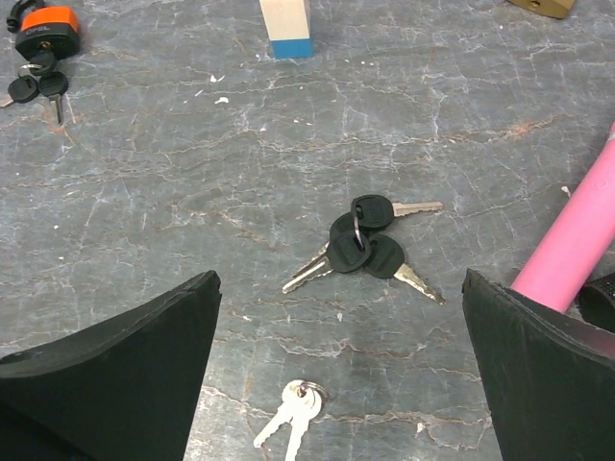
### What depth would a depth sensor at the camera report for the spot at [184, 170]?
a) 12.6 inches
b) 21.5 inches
a)

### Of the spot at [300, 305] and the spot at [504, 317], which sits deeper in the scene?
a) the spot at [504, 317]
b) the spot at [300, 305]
b)

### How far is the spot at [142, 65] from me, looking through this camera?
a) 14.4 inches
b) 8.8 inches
a)

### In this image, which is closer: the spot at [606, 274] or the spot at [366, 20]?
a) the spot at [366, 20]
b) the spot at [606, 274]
b)

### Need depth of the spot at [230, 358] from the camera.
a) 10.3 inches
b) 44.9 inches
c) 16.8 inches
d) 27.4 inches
a)

